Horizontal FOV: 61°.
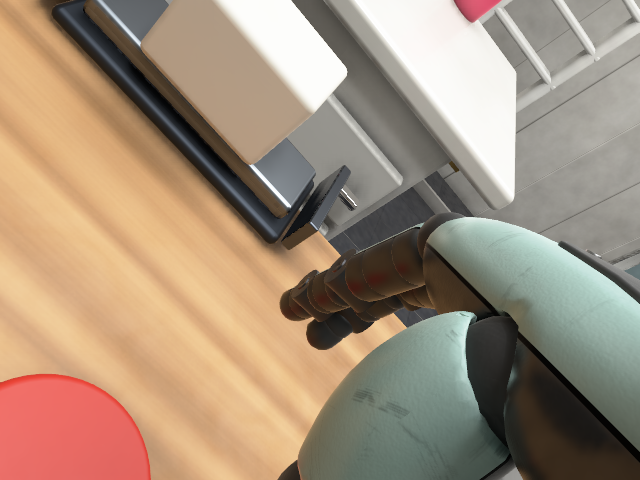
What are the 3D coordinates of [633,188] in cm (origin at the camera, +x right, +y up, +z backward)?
(167.3, 27.5, -289.7)

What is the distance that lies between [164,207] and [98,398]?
0.156m

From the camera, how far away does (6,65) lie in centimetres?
32.1

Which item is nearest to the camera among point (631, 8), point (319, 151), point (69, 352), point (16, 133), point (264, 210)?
point (69, 352)

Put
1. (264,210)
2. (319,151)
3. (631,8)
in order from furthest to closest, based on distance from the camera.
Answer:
1. (631,8)
2. (319,151)
3. (264,210)

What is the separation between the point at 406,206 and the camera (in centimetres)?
265.0

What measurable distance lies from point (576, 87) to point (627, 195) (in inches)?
26.62

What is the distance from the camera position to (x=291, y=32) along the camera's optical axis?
373mm

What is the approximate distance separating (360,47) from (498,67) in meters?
0.504

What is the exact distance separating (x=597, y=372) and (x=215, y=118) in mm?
341

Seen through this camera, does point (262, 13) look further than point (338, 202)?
No

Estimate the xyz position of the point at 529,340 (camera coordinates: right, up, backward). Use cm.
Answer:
(2.7, -1.3, -7.1)

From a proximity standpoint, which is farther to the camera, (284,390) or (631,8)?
(631,8)

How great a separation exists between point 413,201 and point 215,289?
2.451 meters

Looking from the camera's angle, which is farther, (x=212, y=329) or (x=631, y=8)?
(x=631, y=8)

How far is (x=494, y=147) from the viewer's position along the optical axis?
0.819 m

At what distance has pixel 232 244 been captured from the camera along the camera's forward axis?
0.387m

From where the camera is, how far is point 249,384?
339mm

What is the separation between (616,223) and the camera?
3.026 m

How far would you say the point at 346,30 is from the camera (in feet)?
2.468

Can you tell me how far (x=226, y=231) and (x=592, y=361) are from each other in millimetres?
341

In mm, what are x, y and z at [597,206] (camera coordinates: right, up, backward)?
(1536, 185, -3006)

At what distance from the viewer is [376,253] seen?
0.138 m
